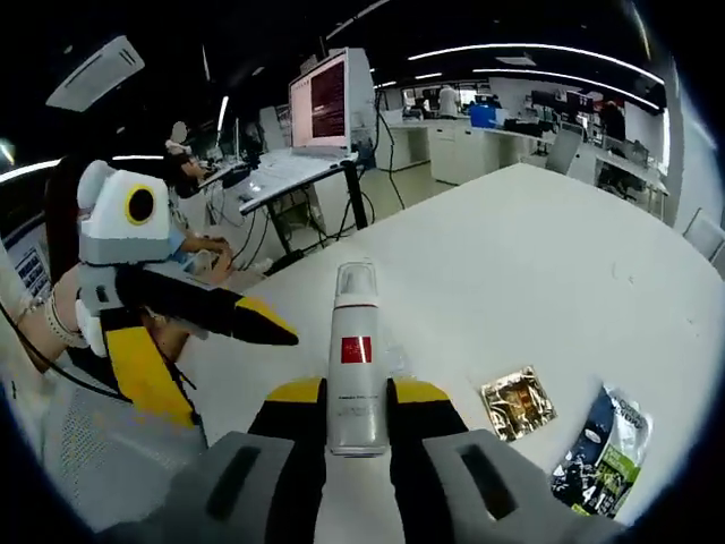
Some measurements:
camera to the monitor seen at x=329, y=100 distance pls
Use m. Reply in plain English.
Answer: Seen from the camera, the monitor seen at x=329, y=100 lies at a depth of 0.426 metres.
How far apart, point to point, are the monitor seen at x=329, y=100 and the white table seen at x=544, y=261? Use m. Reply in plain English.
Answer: In the real scene, the monitor seen at x=329, y=100 and the white table seen at x=544, y=261 are separated by 0.524 metres, point to point.
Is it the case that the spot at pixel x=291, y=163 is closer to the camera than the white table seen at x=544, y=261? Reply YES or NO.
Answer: NO
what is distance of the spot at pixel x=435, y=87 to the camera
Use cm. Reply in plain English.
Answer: The camera sees the spot at pixel x=435, y=87 at a depth of 394.8 centimetres.
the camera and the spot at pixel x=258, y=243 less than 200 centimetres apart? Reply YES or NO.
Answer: YES
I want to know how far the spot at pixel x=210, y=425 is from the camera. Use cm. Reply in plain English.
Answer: From the viewpoint of this photo, the spot at pixel x=210, y=425 is 18.9 centimetres away.
